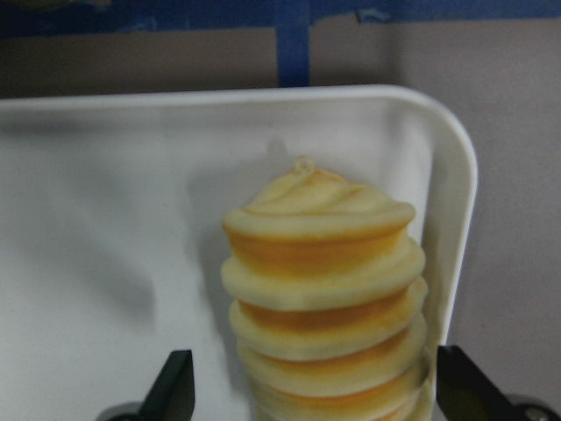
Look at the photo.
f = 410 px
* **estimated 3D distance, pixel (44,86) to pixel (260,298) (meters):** 0.093
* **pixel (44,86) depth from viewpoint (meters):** 0.126
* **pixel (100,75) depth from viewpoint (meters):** 0.125
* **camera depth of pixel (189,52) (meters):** 0.123
